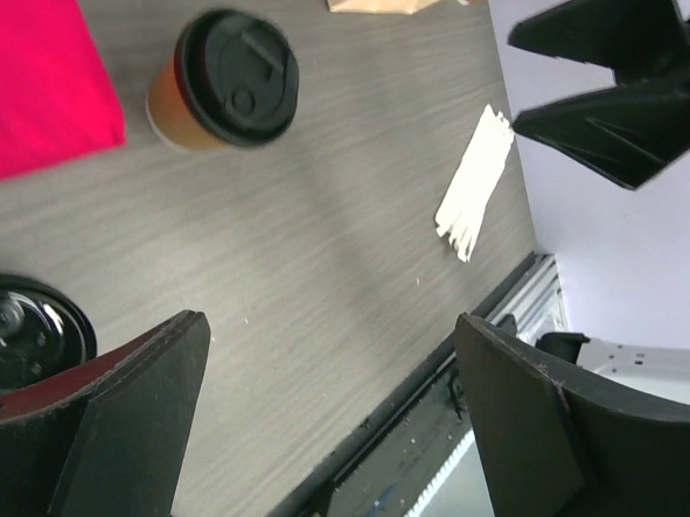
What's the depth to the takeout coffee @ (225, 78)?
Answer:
27.9 cm
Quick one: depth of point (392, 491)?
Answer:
53.4 cm
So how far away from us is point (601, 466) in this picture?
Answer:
6.8 cm
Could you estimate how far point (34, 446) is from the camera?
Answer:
6.3 cm
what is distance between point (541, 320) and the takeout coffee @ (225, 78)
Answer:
73.9 cm
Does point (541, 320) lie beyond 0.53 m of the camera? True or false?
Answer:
true
